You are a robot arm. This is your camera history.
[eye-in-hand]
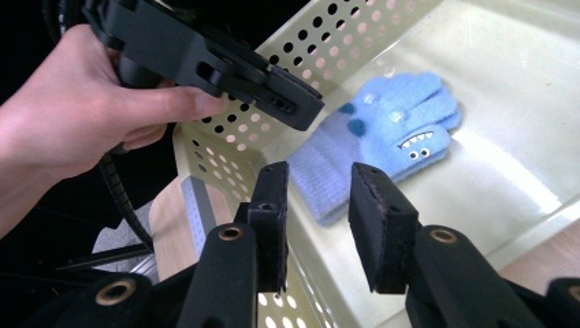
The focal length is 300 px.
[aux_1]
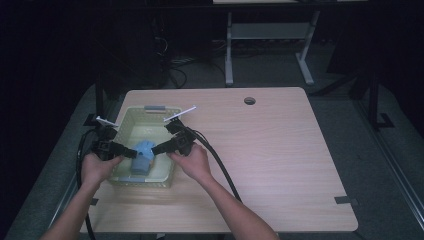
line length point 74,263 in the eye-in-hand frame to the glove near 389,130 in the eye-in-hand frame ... 1295 mm
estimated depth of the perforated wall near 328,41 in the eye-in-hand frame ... 253 mm
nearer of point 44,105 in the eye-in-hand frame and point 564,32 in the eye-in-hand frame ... point 44,105 in the eye-in-hand frame
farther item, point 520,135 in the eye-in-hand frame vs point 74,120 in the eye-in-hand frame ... point 520,135 in the eye-in-hand frame
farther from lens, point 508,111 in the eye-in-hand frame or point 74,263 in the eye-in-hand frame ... point 74,263 in the eye-in-hand frame
